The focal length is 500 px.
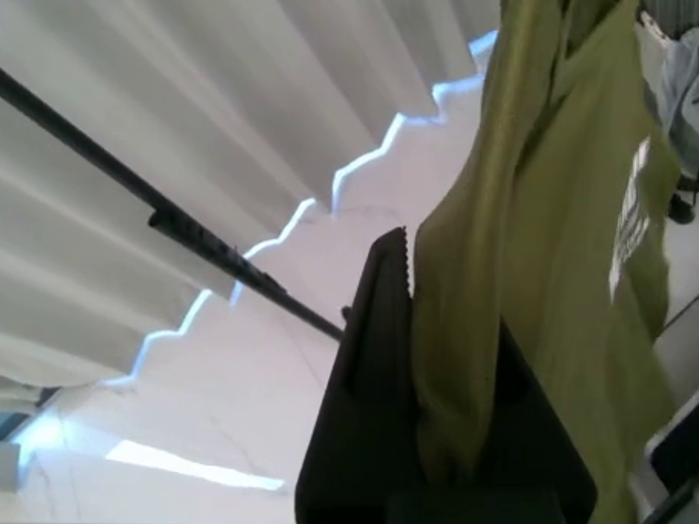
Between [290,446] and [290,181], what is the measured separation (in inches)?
28.57

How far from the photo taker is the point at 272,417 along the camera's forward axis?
129.8 cm

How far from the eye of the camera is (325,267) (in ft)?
4.706

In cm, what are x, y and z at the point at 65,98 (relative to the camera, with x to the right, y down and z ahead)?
(-58.4, -33.7, 104.0)

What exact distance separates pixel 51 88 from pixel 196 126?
31.0 centimetres

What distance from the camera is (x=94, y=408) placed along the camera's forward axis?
5.226 ft

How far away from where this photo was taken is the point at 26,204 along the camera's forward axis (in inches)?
44.75

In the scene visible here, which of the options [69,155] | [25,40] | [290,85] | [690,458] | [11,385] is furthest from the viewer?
[11,385]

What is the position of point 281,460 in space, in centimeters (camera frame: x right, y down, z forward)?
(-16.6, 49.0, 123.3)

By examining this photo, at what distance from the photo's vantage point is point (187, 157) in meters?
1.255

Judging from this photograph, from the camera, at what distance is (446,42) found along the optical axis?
1.376 meters

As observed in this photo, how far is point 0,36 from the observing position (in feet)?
3.021

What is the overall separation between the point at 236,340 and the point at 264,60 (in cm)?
76.9

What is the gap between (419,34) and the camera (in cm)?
134.1

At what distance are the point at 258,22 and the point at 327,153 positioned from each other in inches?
17.30

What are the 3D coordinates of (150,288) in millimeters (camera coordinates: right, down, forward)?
(-571, 78, 1462)

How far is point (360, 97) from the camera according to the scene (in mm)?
1399

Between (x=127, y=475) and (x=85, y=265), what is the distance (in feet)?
1.993

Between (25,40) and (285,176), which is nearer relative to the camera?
(25,40)

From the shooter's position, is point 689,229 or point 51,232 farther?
point 51,232

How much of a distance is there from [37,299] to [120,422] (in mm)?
454

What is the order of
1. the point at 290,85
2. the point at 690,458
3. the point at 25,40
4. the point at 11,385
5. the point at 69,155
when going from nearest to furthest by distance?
1. the point at 690,458
2. the point at 25,40
3. the point at 69,155
4. the point at 290,85
5. the point at 11,385

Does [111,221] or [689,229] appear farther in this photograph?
[111,221]
